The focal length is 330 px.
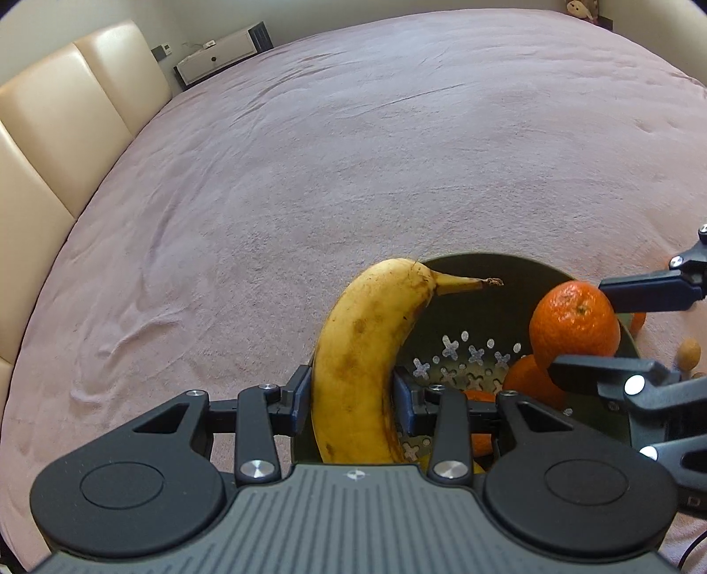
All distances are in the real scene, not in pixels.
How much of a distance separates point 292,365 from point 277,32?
2.171m

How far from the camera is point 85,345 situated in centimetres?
36.3

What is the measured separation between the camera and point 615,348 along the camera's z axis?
112 mm

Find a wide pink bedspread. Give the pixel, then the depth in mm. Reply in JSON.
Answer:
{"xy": [354, 155], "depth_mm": 420}

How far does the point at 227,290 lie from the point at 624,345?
351mm

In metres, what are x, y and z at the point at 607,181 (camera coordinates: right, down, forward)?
(0.295, -0.133, 0.284)

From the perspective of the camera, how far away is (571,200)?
285mm

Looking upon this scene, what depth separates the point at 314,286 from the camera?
0.308 metres

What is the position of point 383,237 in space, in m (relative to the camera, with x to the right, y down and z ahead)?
(0.027, -0.057, 0.319)

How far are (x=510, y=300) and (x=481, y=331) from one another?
3.8cm

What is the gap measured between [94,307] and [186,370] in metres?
0.284

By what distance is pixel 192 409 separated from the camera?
0.084 m

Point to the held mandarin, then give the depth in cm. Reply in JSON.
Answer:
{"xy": [575, 322], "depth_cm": 11.4}

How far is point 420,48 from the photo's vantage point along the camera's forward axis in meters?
0.655

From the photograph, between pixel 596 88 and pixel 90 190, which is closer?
pixel 596 88

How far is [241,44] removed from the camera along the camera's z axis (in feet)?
4.230

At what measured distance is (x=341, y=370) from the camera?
136 mm

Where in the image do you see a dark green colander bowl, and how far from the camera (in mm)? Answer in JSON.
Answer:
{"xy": [486, 274], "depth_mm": 186}

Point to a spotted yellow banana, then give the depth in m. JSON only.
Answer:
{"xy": [367, 353], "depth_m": 0.138}

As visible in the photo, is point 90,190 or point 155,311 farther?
point 90,190

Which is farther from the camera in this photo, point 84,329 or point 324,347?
point 84,329
